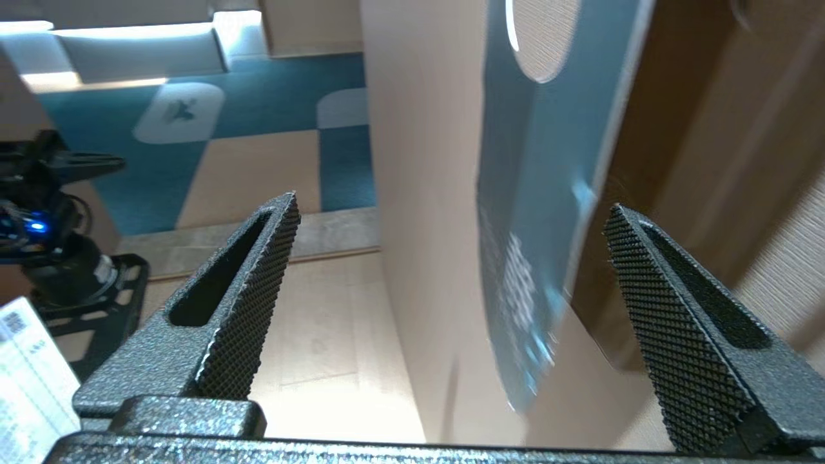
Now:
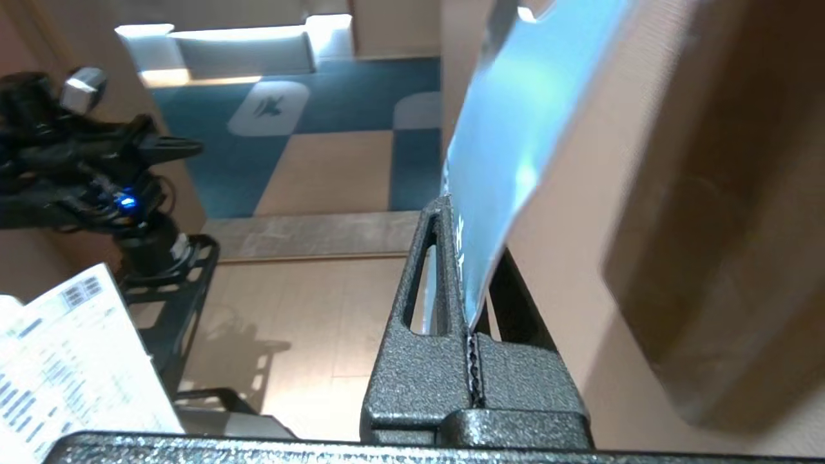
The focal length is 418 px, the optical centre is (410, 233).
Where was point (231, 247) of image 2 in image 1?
[156, 263]
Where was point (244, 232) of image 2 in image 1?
[168, 246]
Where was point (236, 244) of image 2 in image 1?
[160, 260]
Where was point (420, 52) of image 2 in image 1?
[339, 48]
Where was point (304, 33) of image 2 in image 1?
[212, 31]
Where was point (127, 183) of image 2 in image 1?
[36, 206]
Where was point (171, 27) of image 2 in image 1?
[50, 24]
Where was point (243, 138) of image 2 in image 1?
[154, 146]
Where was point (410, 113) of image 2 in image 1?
[333, 111]
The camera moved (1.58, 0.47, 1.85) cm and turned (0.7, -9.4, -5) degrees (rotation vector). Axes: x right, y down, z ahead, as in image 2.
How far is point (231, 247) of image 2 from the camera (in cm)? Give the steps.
Match in image 1: (156, 263)
Lens distortion: small
Without the rotation = (156, 263) rotated by (-0.7, 9.4, 5) degrees = (240, 248)
Shift in x = 240 - 231 = 9 px, too small to triangulate
Estimated depth: about 152.7 cm
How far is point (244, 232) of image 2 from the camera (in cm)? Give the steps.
Match in image 1: (168, 246)
Lens distortion: small
Without the rotation = (168, 246) rotated by (-0.7, 9.4, 5) degrees = (252, 233)
Shift in x = 252 - 244 = 8 px, too small to triangulate
Estimated depth: about 158.5 cm
